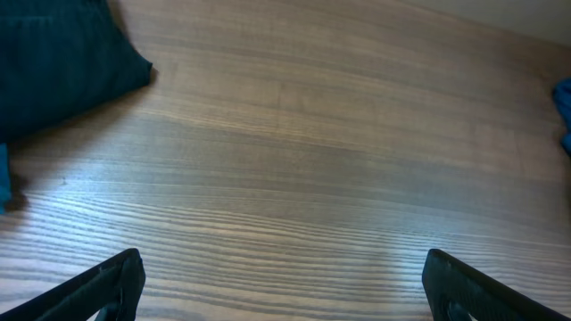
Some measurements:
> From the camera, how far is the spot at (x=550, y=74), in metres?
0.677
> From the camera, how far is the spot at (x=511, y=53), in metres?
0.666
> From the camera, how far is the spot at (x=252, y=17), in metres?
0.509
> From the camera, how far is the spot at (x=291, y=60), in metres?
0.496
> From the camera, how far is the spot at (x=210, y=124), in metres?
0.416
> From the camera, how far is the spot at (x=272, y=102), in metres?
0.456
